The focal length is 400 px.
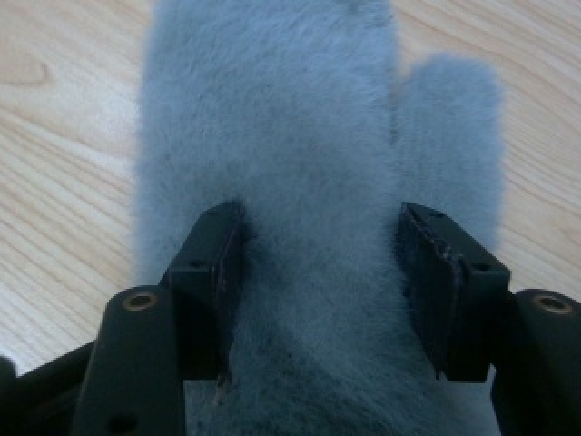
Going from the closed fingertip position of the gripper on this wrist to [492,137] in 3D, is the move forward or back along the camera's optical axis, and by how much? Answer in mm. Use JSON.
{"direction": "forward", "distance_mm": 28}

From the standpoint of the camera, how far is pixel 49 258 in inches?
4.43

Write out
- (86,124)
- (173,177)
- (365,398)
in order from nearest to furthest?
(365,398), (173,177), (86,124)

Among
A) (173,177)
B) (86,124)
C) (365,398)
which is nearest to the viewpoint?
(365,398)

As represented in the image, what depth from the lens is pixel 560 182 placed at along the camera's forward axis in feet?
0.49

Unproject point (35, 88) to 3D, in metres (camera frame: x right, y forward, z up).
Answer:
(-0.087, 0.131, 0.044)

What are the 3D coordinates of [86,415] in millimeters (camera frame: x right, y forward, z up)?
(-23, 44, -22)

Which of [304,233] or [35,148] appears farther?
[35,148]

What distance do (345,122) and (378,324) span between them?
2.44 inches

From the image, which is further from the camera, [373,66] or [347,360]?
[373,66]

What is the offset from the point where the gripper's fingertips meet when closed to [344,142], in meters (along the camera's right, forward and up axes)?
(0.010, 0.005, 0.029)

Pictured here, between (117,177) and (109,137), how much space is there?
0.051 feet

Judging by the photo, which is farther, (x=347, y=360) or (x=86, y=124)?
(x=86, y=124)

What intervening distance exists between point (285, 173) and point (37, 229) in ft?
0.25

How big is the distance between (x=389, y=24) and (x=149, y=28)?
9.4 centimetres

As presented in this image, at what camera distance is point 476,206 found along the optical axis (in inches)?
4.83

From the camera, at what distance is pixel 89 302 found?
0.361 ft

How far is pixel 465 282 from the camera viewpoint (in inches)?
2.80

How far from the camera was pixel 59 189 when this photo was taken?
0.12 meters

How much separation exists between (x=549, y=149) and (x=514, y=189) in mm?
27

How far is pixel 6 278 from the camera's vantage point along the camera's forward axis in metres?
0.11

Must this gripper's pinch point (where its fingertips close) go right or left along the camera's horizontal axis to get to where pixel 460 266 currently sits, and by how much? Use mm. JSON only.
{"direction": "right", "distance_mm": 25}

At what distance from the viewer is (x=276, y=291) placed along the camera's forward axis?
0.10 m

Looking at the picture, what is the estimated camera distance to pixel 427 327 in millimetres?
83

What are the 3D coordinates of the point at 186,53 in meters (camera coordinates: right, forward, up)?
(-0.035, 0.130, 0.054)

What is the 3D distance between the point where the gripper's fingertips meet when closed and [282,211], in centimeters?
1.5

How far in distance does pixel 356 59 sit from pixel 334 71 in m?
0.01
